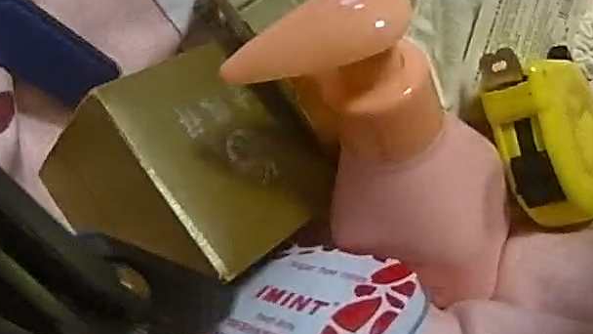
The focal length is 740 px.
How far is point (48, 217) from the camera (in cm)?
11.3
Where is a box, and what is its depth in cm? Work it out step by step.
Location: (172, 159)
Edge pixels: (98, 88), (265, 257)
Size in pixels = √((265 - 98)² + (257 - 88)²) = 238 px
Real size ≈ 5.8 cm
Distance from the camera = focal length × real size / size in pixels = 740 × 5.8 / 238 = 18.0 cm
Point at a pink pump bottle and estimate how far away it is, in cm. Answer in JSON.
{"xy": [420, 186], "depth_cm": 17.8}
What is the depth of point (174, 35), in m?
0.220
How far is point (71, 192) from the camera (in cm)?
18.2
